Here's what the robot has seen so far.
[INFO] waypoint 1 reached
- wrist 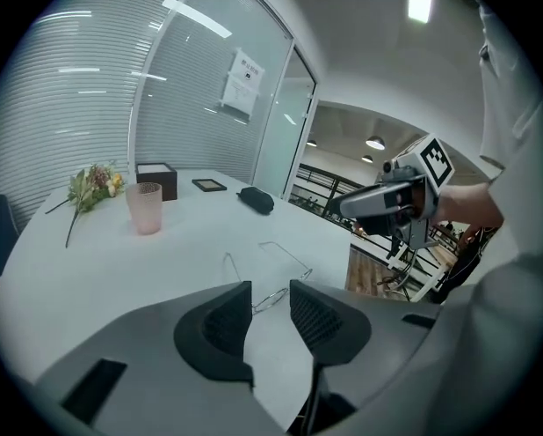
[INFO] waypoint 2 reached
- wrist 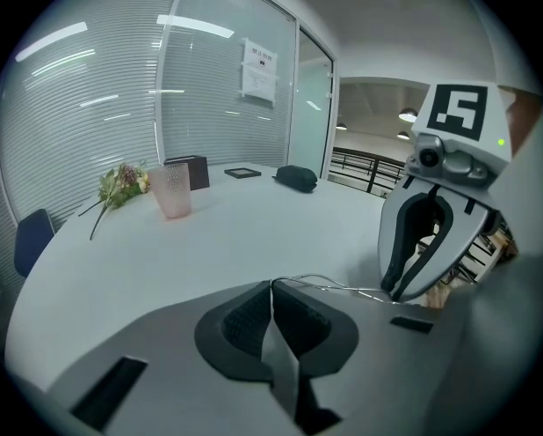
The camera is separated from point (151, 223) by 0.2 m.
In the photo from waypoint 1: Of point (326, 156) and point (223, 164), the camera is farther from point (326, 156).
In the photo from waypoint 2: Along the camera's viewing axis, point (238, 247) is 0.2 m out.
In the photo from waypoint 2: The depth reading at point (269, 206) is 0.3 m.
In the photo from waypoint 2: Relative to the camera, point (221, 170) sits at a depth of 0.6 m.
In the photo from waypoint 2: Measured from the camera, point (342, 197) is 0.4 m away.
